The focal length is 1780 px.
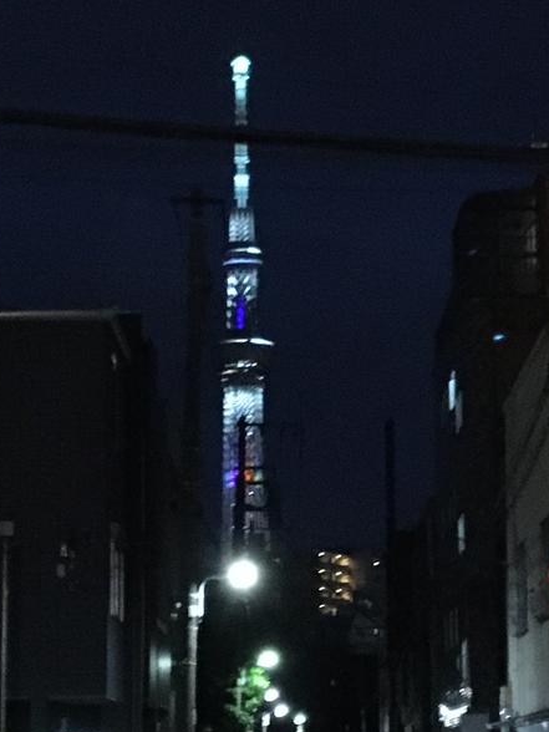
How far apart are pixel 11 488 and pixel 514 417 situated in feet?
32.5

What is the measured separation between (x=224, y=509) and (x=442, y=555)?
26.3 m

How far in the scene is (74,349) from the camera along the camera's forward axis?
1326 inches

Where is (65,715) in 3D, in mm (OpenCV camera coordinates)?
(-4032, 6721, 34074)

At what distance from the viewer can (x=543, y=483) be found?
30.8m

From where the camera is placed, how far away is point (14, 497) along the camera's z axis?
32924mm

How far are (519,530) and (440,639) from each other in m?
21.4

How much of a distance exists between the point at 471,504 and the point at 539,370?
14.5m

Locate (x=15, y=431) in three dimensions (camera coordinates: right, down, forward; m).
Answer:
(-4.82, 1.22, 33.28)

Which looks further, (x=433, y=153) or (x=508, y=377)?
(x=508, y=377)

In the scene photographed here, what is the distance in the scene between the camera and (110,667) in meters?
33.2

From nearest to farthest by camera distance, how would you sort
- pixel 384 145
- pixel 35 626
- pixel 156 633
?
1. pixel 384 145
2. pixel 35 626
3. pixel 156 633

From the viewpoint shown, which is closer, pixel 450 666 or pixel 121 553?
pixel 121 553

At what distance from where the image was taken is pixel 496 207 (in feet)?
164

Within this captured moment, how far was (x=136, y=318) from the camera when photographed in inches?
1547

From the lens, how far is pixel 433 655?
56483 mm

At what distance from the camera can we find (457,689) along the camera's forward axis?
47.7m

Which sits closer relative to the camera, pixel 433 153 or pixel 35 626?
pixel 433 153

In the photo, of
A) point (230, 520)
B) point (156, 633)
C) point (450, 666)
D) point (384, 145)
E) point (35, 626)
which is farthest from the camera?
point (230, 520)

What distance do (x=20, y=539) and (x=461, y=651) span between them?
17909 millimetres

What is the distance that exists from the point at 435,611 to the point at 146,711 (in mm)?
16172

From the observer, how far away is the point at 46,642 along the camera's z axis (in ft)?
106

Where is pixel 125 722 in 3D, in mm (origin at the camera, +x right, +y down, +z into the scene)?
(-3158, 7520, 37282)
